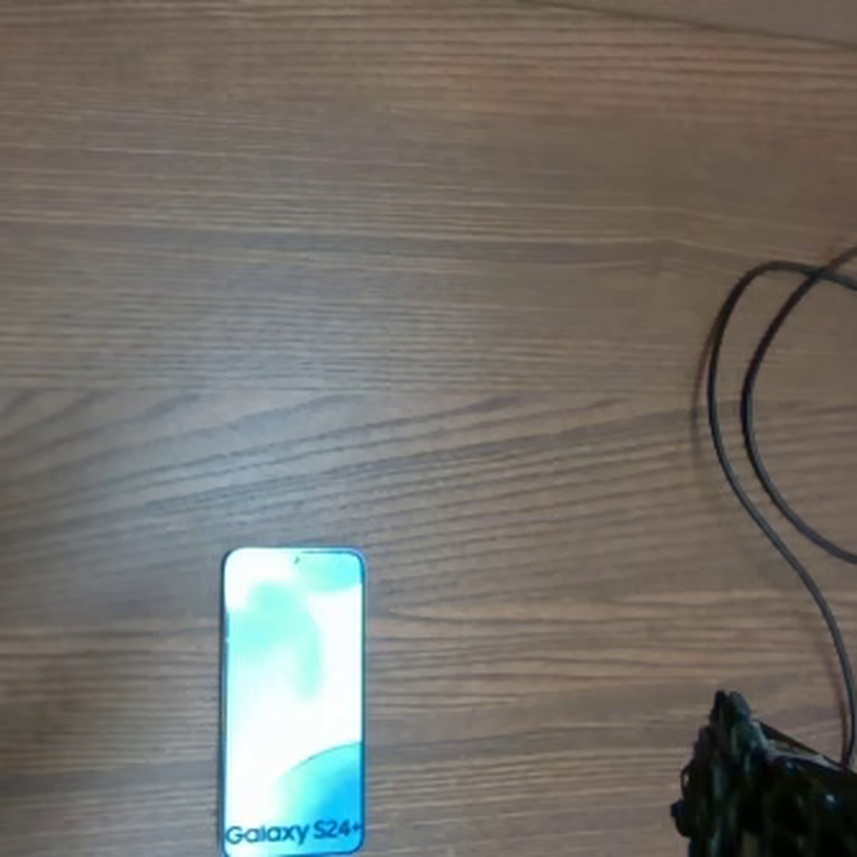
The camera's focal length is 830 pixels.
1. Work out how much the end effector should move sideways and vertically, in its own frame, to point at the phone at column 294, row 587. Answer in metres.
left: 0.009 metres / down: 0.181 metres
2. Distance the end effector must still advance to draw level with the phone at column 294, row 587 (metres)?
0.294 metres
